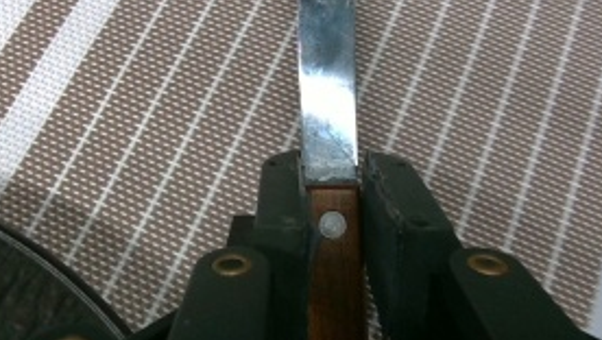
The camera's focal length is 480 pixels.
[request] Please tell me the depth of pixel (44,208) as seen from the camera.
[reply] ~121 mm
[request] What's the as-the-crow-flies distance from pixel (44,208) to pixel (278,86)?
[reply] ~69 mm
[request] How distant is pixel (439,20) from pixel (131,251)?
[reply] ~108 mm
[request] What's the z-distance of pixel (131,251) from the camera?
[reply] ~119 mm
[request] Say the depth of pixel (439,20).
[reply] ~140 mm
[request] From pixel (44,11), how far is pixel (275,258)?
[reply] ~113 mm
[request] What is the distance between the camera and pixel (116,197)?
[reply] ~122 mm
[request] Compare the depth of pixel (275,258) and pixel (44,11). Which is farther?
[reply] Pixel (44,11)
